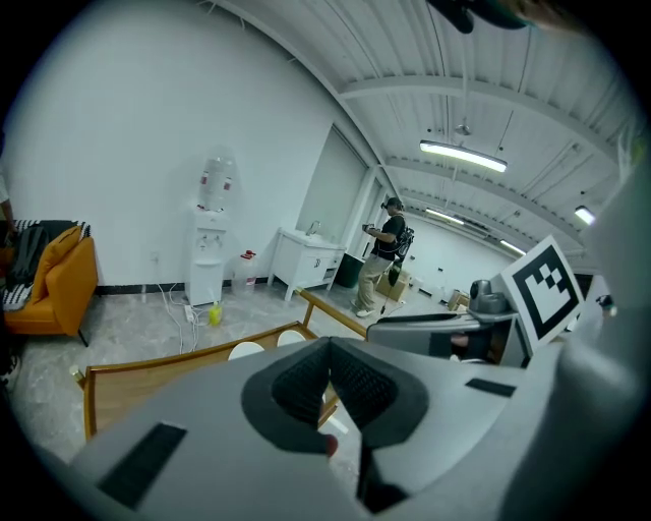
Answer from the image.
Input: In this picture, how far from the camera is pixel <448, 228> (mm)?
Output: 4270
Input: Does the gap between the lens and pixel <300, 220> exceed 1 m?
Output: yes
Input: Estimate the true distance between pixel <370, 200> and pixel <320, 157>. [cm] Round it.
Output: 214
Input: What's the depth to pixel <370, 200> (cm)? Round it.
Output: 373
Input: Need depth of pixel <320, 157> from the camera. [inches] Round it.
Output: 78
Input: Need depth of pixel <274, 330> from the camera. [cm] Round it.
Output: 48
